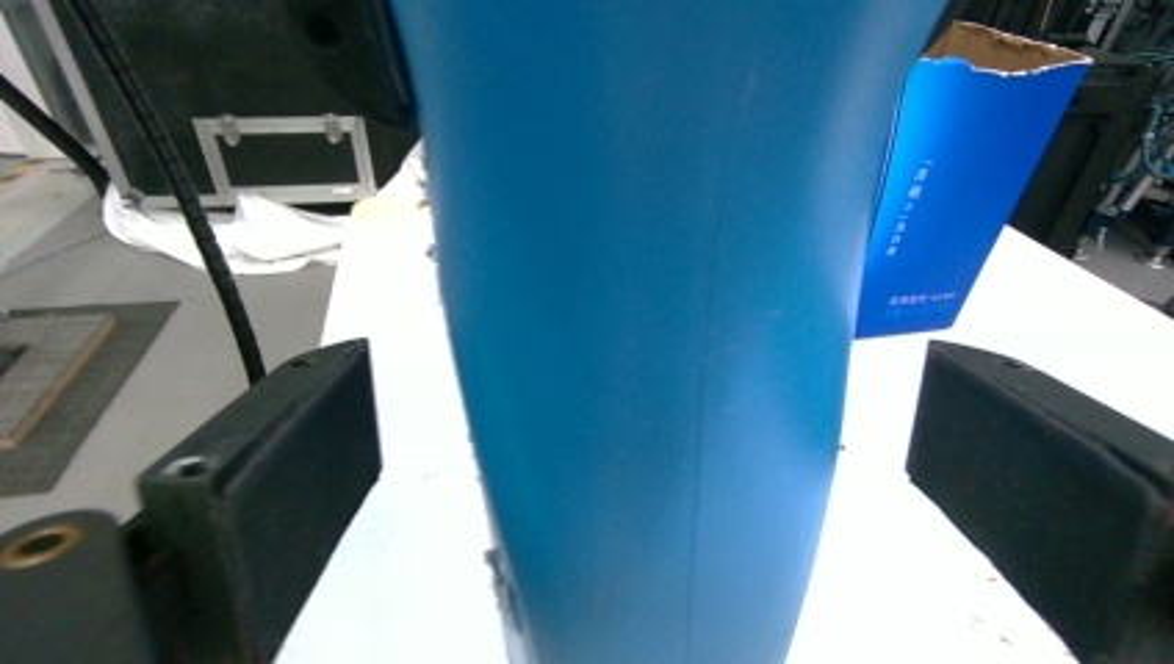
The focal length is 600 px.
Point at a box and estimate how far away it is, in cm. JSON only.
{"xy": [992, 81], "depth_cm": 28.5}
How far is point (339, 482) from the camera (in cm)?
8.4
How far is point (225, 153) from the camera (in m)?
1.718
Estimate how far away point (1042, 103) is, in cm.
30.0
